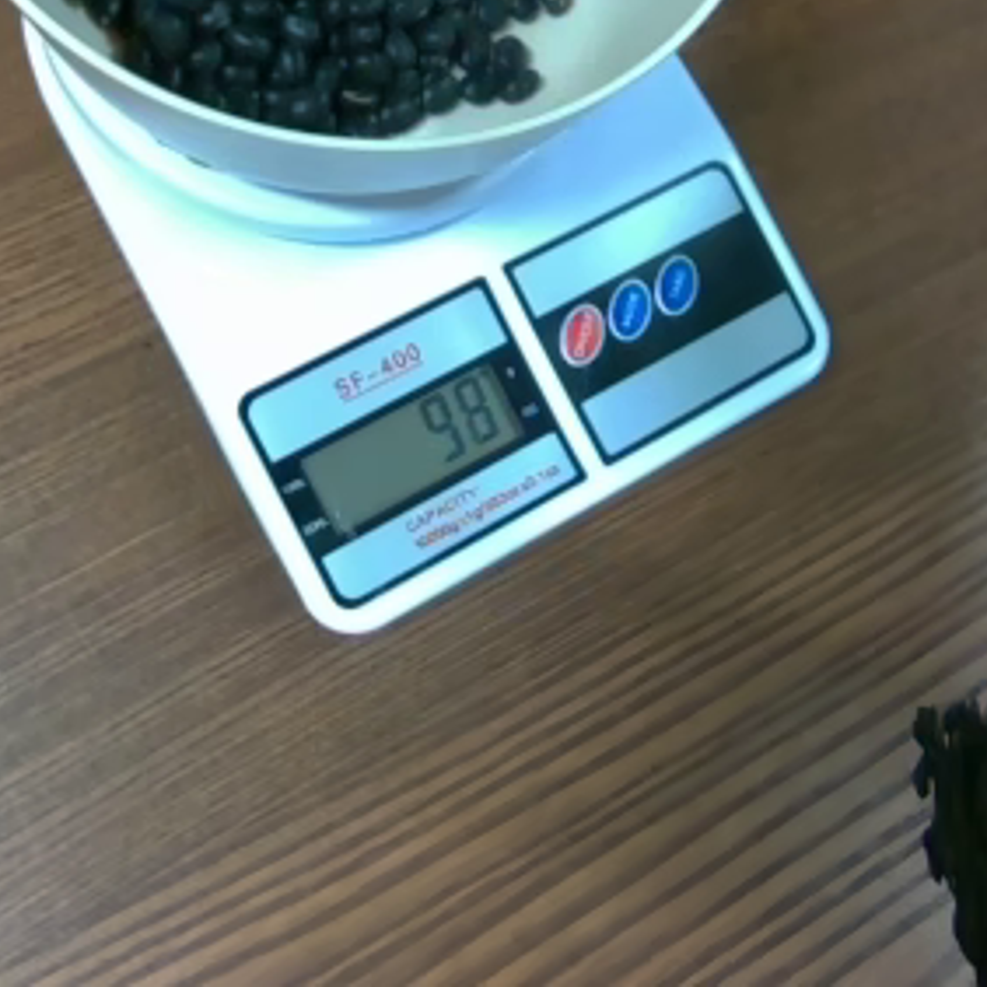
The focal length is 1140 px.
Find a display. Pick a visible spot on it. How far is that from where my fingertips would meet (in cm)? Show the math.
Where the fingertips would meet: pixel (420, 762), depth ≈ 9.5 cm
Display: pixel (453, 425), depth ≈ 27.3 cm
Ahead = object depth - fingertip depth = 27.3 - 9.5 = 17.8 cm
Right of the fingertips ≈ 0.6 cm
Down from the fingertips ≈ -1.8 cm
Straight-line distance = sqrt(ahead^2 + right^2 + down^2) = sqrt(17.8^2 + 0.6^2 + (-1.8)^2) = 17.9 cm
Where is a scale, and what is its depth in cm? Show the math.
Pixel: (470, 351)
Edges: (172, 343), (683, 73)
Span in the image = sqrt((683 - 172)^2 + (343 - 73)^2) = 578 px
True span ≈ 14.9 cm
Distance = focal length * true span / span in the image = 1140 * 14.9 / 578 = 29.4 cm
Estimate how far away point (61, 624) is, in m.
0.267
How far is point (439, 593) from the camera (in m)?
0.267
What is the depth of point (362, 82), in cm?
26.0
